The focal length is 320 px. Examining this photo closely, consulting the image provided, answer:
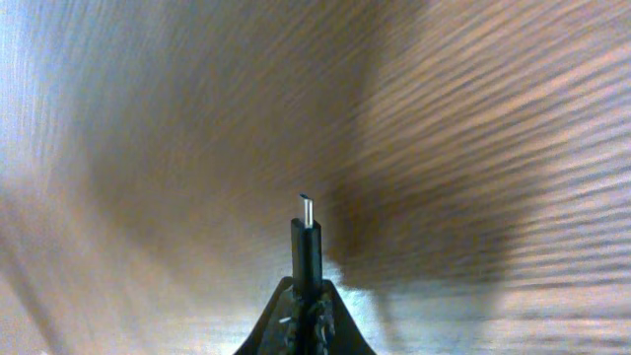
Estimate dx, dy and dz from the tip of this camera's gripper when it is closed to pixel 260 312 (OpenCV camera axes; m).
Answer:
(-0.022, 0.023, 0.040)

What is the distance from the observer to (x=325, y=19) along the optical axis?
73 mm

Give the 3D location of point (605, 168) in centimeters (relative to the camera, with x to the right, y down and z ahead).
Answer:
(5.0, -0.1, 5.4)

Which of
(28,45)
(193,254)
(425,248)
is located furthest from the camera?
(28,45)

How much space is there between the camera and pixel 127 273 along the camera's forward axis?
22.1 centimetres

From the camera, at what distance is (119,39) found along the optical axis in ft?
0.41

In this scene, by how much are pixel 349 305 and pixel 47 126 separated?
22.8 centimetres

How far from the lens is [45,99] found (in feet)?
0.64

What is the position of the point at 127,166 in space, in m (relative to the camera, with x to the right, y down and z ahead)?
(-0.093, -0.005, 0.161)

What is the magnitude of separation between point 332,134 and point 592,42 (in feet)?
0.17

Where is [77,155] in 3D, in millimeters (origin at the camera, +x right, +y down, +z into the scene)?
(-146, -13, 197)

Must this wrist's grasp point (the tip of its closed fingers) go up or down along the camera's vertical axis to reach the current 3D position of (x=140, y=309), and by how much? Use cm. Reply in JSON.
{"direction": "down", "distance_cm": 6.2}

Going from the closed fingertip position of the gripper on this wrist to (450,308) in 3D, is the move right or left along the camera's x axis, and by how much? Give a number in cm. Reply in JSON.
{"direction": "right", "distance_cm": 3.5}

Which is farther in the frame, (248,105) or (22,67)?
(22,67)

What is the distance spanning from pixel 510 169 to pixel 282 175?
61mm

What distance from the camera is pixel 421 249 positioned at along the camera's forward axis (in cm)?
8.0

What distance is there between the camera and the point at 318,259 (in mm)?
88

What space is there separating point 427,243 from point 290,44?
0.197ft

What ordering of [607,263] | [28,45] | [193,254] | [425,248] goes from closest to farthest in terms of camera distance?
[607,263]
[425,248]
[193,254]
[28,45]

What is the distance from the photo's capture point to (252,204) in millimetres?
113

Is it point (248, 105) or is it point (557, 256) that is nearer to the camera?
point (557, 256)

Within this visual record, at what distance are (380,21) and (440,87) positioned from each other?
0.02 meters

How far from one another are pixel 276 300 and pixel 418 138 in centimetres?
5.1

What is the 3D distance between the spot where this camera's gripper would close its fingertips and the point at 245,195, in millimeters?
41

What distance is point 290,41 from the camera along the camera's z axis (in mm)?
81

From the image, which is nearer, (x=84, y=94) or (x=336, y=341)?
(x=336, y=341)

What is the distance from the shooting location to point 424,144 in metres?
0.07
